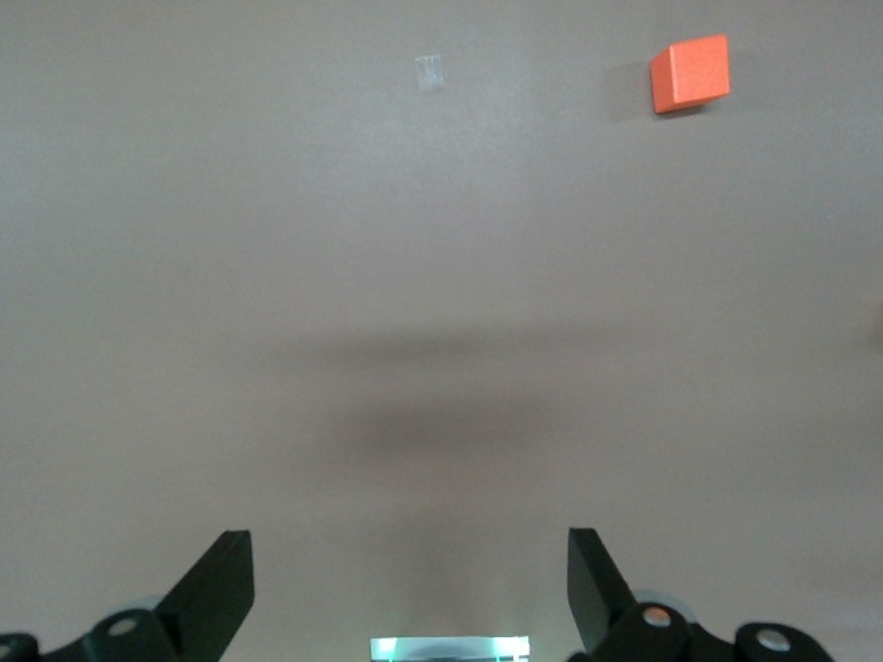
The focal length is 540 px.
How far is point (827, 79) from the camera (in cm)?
50.6
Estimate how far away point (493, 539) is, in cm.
62.1
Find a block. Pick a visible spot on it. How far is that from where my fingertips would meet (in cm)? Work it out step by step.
Where the fingertips would meet: at (412, 539), depth: about 16.4 cm
Block: at (691, 72), depth: about 48.0 cm
Forward = object depth - fingertip depth = 48.0 - 16.4 = 31.6 cm
Right of the fingertips: about 23.3 cm
Down from the fingertips: about -30.2 cm
Distance = sqrt(forward^2 + right^2 + down^2) = sqrt(31.6^2 + 23.3^2 + (-30.2)^2) = 49.5 cm
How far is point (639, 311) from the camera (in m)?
0.56
